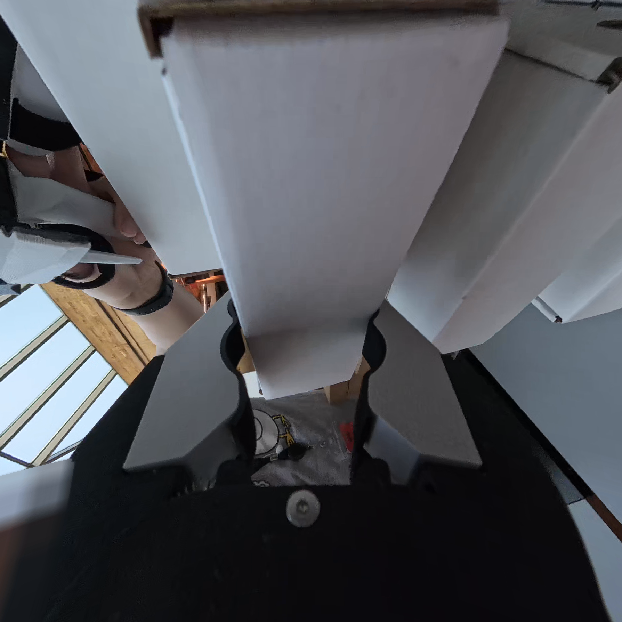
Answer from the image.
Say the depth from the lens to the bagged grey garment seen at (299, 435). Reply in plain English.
The camera is separated from the bagged grey garment seen at (299, 435) by 58 centimeters.

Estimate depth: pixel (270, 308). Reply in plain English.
Along the camera's viewing axis, pixel (270, 308) is 9 centimeters out.

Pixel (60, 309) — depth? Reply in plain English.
Pixel (60, 309) appears at a camera distance of 470 centimeters.

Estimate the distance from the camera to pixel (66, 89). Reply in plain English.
The range from the camera to pixel (66, 89) is 11 centimeters.

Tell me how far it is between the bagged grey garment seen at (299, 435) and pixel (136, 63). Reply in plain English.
Measured in 3D, the distance from the bagged grey garment seen at (299, 435) to pixel (136, 63) is 59 centimeters.

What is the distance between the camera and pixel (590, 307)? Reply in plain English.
Pixel (590, 307) appears at a camera distance of 19 centimeters.

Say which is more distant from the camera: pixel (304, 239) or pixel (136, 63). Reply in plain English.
Of pixel (304, 239) and pixel (136, 63), the one with the larger depth is pixel (136, 63).

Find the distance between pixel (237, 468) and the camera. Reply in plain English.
The camera depth at pixel (237, 468) is 6 centimeters.

